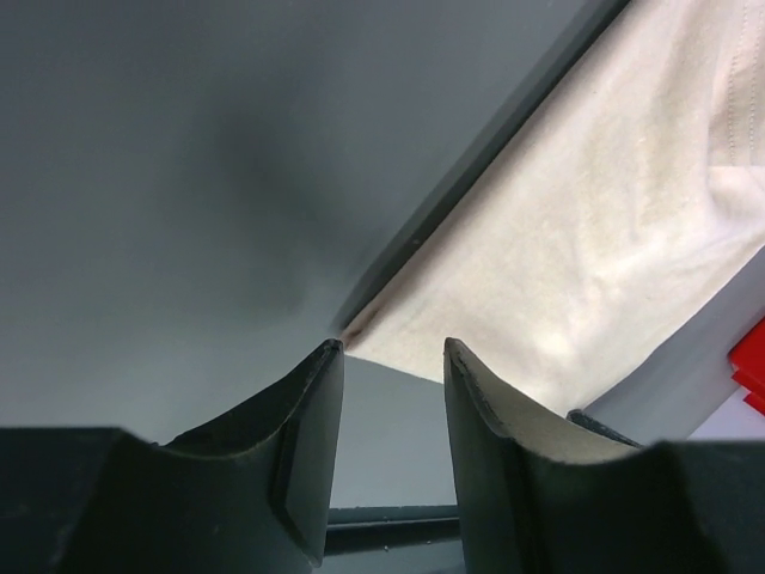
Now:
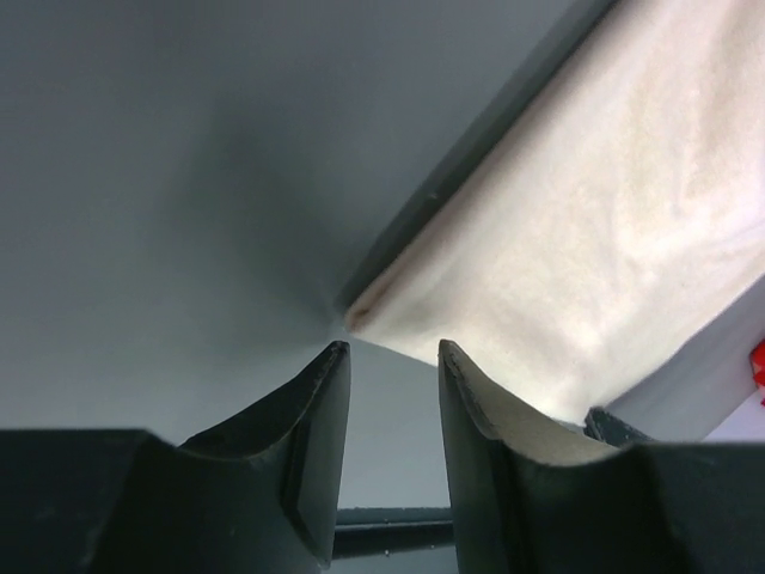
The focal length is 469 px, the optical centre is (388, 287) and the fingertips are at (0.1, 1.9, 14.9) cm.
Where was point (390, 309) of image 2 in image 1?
[379, 330]
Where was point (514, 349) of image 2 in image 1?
[491, 361]
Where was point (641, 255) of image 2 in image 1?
[606, 274]
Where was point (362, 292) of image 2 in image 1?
[355, 316]
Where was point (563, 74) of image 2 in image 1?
[523, 132]
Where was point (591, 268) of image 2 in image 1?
[558, 288]
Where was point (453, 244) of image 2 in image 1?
[431, 275]
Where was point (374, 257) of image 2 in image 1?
[364, 287]
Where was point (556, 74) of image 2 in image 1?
[518, 131]
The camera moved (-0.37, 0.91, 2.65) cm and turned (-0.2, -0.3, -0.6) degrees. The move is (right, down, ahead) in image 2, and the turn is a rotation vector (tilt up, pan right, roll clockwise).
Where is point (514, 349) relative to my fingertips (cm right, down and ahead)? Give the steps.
In image 1: (491, 361)
Lens distortion: small
Corrected for the turn = (491, 361) rotated by (0.2, 0.3, 0.6) degrees = (493, 360)
Shift in x = 493 − 514 = -21 px
Pixels from centre = 493 − 388 = 105 px
Depth = (focal length × move right − pixels from centre × move ahead) / shift = (469 × (-0.37) − 105 × 2.65) / (-21) = (-173.53 − 278.25) / (-21) = -451.78 / (-21) = 21.5 cm
Right of the camera = (x − centre x) × depth / focal length = (514 − 388) × 21.5 / 469 = 5.8 cm
Down from the camera = (y − centre y) × depth / focal length = (349 − 287) × 21.5 / 469 = 2.8 cm
From the fingertips = (right, down, depth) − fingertips = (5.8, 2.8, 21.5) − (0.1, 1.9, 14.9) = (5.7, 0.9, 6.6) cm
Is that point where the fingertips would close? no
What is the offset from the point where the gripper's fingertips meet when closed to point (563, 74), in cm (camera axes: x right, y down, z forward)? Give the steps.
In image 1: (523, 132)
Lens distortion: small
Corrected for the turn = (523, 132) rotated by (0.2, 0.3, 0.6) degrees = (527, 131)
Shift in y = 131 − 74 = 57 px
Pixels from centre = 131 − 287 = -156 px
Depth = (focal length × move down − pixels from centre × move ahead) / shift = (469 × 0.91 − (-156) × 2.65) / 57 = (426.79 − (-413.4)) / 57 = 840.19 / 57 = 14.7 cm
Right of the camera ≈ 5.6 cm
Down from the camera ≈ -6.8 cm
From the fingertips = (right, down, depth) − fingertips = (5.6, -6.8, 14.7) − (0.1, 1.9, 14.9) = (5.5, -8.7, -0.2) cm
Is that point where the fingertips would close? no
